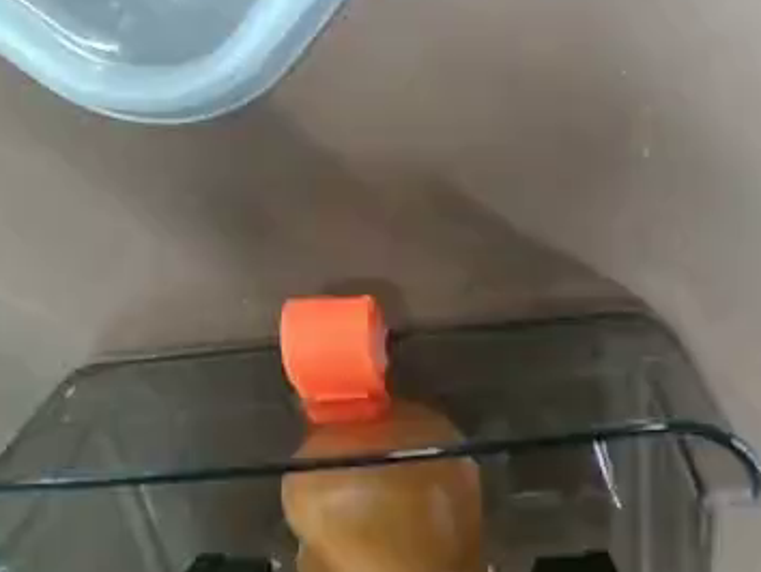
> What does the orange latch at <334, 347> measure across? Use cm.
About 1.7 centimetres.
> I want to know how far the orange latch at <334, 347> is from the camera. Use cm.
Estimated at 13.5 centimetres.
